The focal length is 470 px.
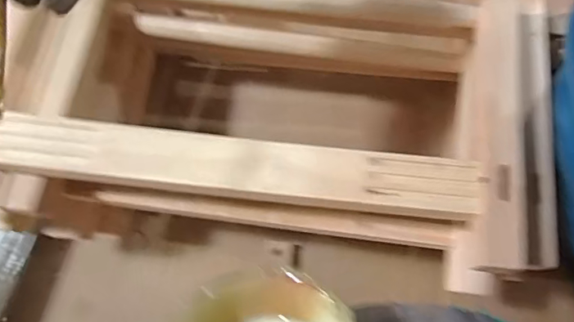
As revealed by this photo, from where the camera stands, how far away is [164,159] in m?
0.389

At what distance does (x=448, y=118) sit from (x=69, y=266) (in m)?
0.479

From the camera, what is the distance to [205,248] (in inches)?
22.81

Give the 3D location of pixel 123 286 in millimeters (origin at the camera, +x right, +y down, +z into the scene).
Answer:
(-186, 143, 582)

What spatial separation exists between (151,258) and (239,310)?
0.385 meters

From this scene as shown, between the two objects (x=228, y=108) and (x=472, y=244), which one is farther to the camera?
(x=228, y=108)

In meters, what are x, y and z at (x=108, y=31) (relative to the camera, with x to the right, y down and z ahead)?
(-0.180, -0.134, 0.497)

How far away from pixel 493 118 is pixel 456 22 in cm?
10.5

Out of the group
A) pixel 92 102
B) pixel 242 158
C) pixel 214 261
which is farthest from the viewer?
pixel 214 261

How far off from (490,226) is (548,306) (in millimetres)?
261

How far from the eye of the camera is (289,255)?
1.800 ft

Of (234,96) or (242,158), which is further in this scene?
(234,96)

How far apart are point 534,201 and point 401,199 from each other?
123 millimetres

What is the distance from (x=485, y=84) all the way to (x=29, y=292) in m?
0.554

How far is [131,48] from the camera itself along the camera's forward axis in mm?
524

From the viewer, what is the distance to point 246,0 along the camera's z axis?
42.5 centimetres

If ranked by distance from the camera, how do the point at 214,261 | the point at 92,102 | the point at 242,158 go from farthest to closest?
1. the point at 214,261
2. the point at 92,102
3. the point at 242,158

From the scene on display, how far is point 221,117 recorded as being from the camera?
0.619 m

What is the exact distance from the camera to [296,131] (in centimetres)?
59.9

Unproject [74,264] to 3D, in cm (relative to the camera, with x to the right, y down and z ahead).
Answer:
(-24.6, 11.9, 59.6)

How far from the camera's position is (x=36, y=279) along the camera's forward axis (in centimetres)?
59.7

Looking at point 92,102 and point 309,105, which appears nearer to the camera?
point 92,102

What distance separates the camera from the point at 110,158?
399 mm
